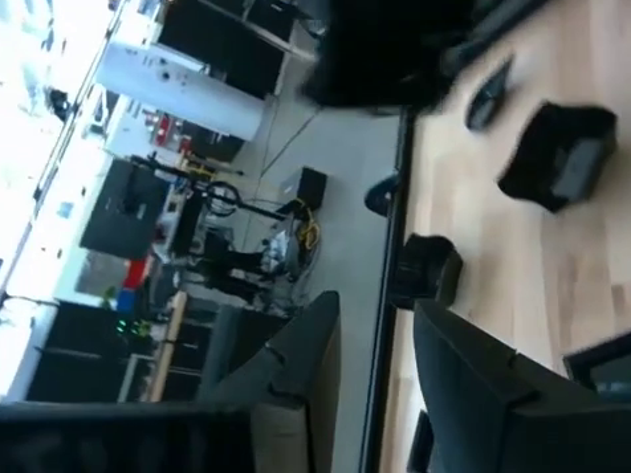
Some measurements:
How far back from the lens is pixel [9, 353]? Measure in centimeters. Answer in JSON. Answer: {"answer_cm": 415.1}
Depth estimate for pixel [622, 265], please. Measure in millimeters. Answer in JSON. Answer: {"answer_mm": 295}
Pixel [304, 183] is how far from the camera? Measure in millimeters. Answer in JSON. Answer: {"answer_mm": 3508}
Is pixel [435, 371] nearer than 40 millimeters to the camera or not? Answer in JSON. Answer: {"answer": false}
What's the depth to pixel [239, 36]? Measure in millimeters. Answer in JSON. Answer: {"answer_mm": 5193}
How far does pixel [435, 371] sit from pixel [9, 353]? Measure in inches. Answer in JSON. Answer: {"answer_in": 200.8}
